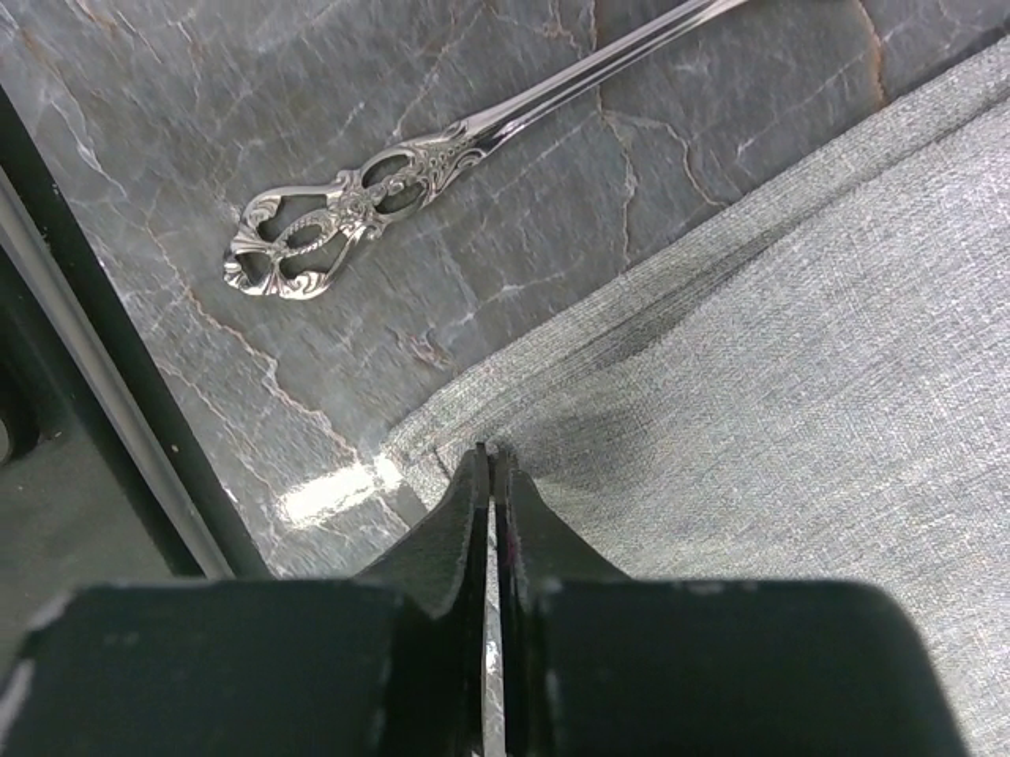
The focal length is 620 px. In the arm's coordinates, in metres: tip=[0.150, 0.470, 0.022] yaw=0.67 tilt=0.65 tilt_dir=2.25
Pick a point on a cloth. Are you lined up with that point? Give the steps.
Cloth: at (777, 402)
Going straight down, the gripper lands at: (494, 455)
Error right in the picture ~ 0.070 m
Error up in the picture ~ 0.014 m
Picture right, in the arm's axes = (cos(yaw), sin(yaw)) = (cos(0.67), sin(0.67)) = (0.784, 0.621)
Picture up, in the arm's axes = (-sin(yaw), cos(yaw)) = (-0.621, 0.784)
Move = error right * picture right + error up * picture up = 0.070 * (0.784, 0.621) + 0.014 * (-0.621, 0.784) = (0.046, 0.054) m
New position = tip + move = (0.150, 0.470) + (0.046, 0.054) = (0.196, 0.524) m
Length of the move = sqrt(0.046**2 + 0.054**2) = 0.071 m
Lined up (within 0.02 m)? 0.071 >= 0.02, so no
